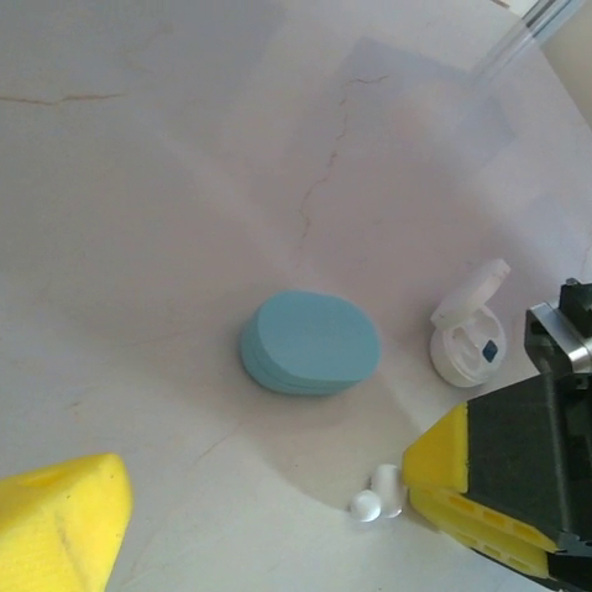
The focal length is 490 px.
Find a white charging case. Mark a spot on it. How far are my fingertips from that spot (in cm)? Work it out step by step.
Where the fingertips would meet: pixel (370, 476), depth ≈ 9.4 cm
White charging case: pixel (467, 340), depth ≈ 27.0 cm
Ahead = object depth − fingertip depth = 27.0 − 9.4 = 17.6 cm
Right of the fingertips ≈ 5.7 cm
Down from the fingertips ≈ -1.0 cm
Distance = √(ahead² + right² + down²) = √(17.6² + 5.7² + (-1.0)²) = 18.5 cm
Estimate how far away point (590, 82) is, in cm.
73.9
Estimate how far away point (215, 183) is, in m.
0.238
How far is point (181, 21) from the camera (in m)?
0.276
